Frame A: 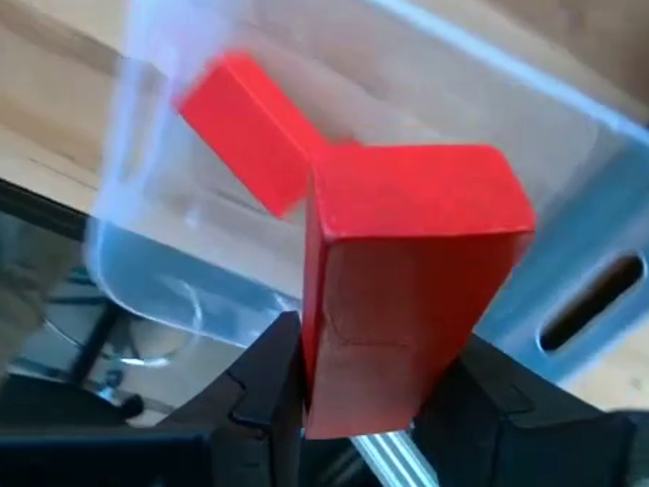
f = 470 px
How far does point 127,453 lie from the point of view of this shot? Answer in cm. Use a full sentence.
The range from the camera to point 127,453 is 3.5 centimeters.
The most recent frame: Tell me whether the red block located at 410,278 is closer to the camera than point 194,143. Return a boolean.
True
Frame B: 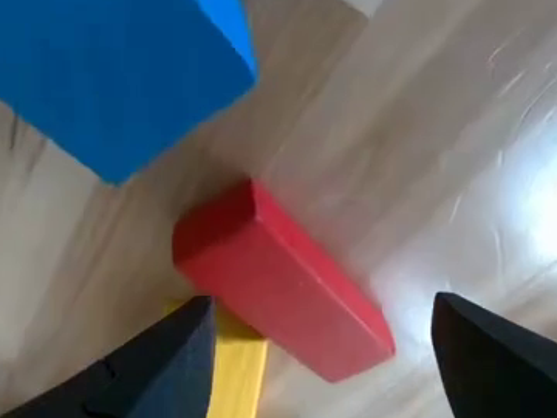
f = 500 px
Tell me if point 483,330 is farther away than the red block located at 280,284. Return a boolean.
False
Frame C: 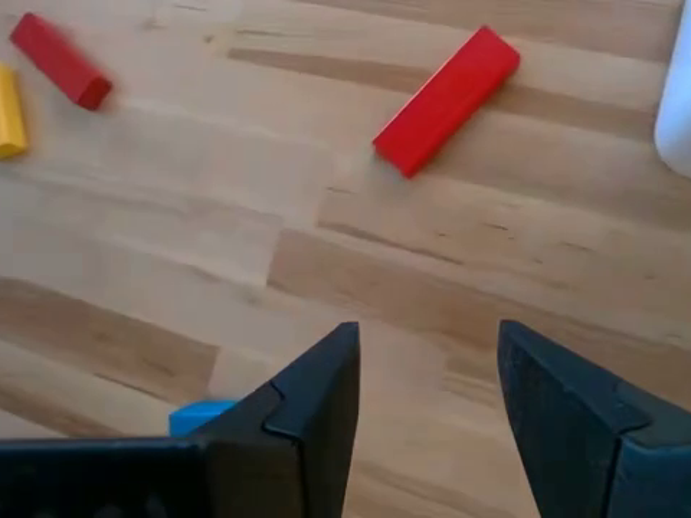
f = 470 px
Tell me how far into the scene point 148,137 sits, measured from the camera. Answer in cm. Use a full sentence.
From where the picture was taken, point 148,137 is about 32.4 centimeters away.
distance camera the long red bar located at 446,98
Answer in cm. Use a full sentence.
The camera depth at the long red bar located at 446,98 is 25.6 centimeters.
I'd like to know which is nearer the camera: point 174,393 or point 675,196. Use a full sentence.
Of point 174,393 and point 675,196, the one in front from the camera's view is point 675,196.
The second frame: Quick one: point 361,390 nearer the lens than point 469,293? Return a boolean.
False
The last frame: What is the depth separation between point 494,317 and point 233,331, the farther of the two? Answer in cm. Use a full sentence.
Point 233,331 is farther from the camera than point 494,317 by 4.2 centimeters.
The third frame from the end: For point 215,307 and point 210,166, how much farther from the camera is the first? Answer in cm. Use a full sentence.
From the viewpoint, point 215,307 is farther than point 210,166 by approximately 5.4 centimeters.
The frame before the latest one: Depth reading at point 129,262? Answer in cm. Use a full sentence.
From the lens, point 129,262 is about 13.6 centimeters away.
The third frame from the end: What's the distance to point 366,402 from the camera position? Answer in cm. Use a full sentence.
The image puts point 366,402 at a depth of 8.6 centimeters.
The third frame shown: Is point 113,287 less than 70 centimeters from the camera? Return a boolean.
True
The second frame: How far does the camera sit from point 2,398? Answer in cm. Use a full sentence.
Point 2,398 appears at a camera distance of 17.1 centimeters.
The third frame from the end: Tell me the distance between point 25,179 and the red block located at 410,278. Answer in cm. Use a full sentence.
distance from point 25,179 to the red block located at 410,278 is roughly 25.1 centimeters
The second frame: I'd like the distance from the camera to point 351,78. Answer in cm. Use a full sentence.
Seen from the camera, point 351,78 lies at a depth of 10.8 centimeters.
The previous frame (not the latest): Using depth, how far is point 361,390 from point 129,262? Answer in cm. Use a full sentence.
Taking depth into account, point 361,390 and point 129,262 are 11.6 centimeters apart.
